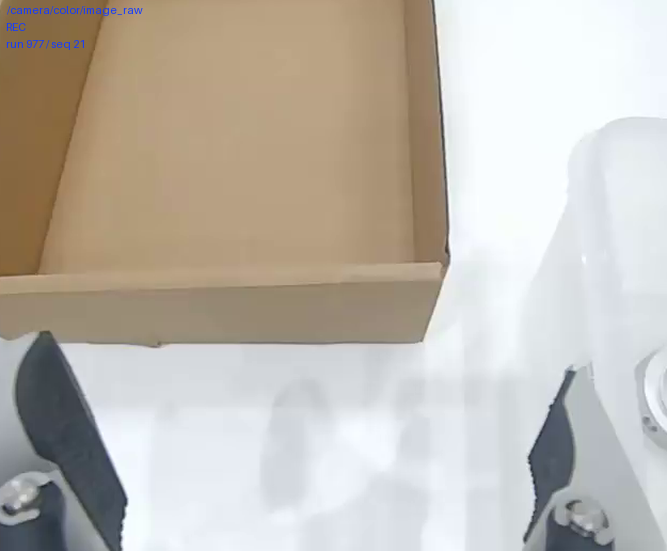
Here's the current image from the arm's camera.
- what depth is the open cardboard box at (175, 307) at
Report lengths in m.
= 0.203
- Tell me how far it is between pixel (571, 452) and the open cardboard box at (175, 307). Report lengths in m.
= 0.154
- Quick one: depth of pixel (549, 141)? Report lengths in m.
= 0.298
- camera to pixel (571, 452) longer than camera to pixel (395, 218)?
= No
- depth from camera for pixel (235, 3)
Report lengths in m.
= 0.358
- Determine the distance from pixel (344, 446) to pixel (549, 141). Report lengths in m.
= 0.198
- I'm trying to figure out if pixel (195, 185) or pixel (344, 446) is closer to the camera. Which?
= pixel (344, 446)
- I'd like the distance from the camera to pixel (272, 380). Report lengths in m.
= 0.241
